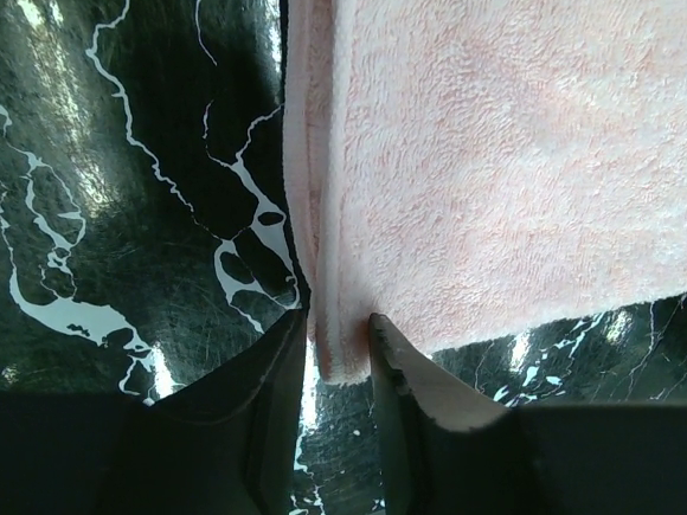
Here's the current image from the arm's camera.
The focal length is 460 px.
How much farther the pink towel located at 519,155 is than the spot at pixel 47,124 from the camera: 2.8 cm.
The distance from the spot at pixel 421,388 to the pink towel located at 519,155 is 8.3 cm.
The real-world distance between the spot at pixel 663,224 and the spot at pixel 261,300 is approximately 14.9 cm.
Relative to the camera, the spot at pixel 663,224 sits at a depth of 17.0 cm.
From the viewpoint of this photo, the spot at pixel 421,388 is 8.4 cm away.
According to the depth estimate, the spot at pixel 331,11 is 10.7 cm from the camera.
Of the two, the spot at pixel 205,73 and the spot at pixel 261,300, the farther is the spot at pixel 261,300.
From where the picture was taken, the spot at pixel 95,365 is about 14.7 cm away.
